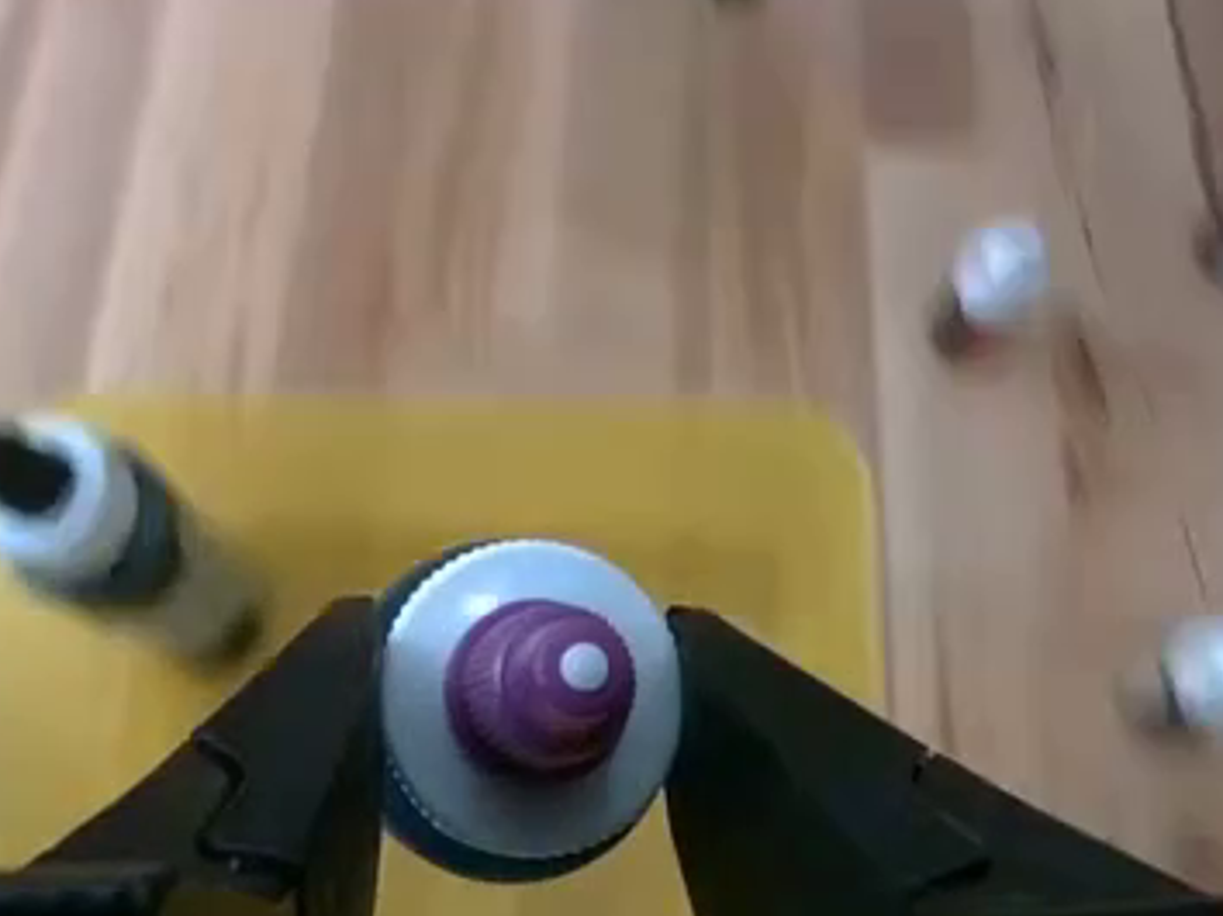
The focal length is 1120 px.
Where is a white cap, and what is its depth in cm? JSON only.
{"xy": [1000, 278], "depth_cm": 25.9}
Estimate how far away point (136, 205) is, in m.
0.348
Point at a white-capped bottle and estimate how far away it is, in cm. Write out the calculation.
Location: (84, 520)
Edge pixels: (54, 596), (162, 479)
Size in the image = √((162 - 54)² + (596 - 479)²) = 159 px
Actual size ≈ 3.1 cm
Distance from the camera = focal length · actual size / size in the image = 1120 · 3.1 / 159 = 21.8 cm
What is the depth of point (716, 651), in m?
0.096
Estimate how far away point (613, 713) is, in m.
0.084
